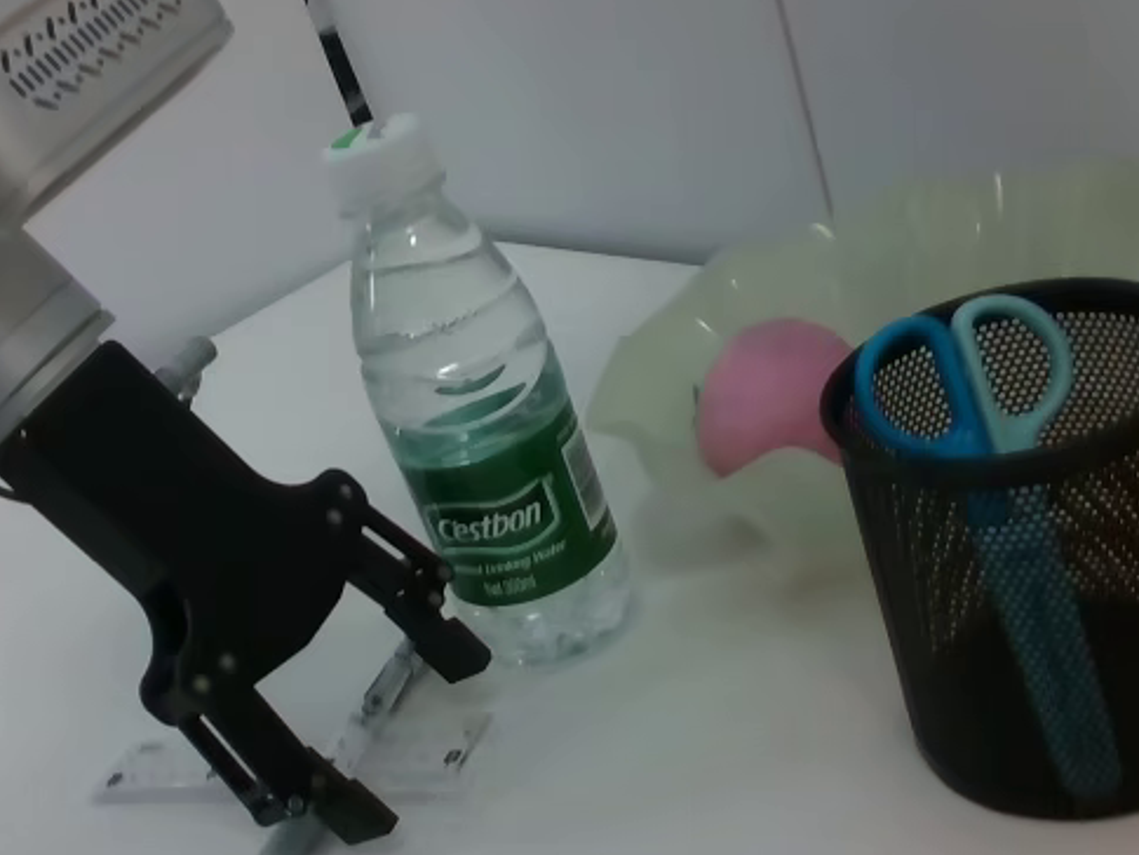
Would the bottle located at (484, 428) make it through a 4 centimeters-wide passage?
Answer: Nope
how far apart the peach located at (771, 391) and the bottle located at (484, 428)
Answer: Somewhere around 10.5 centimeters.
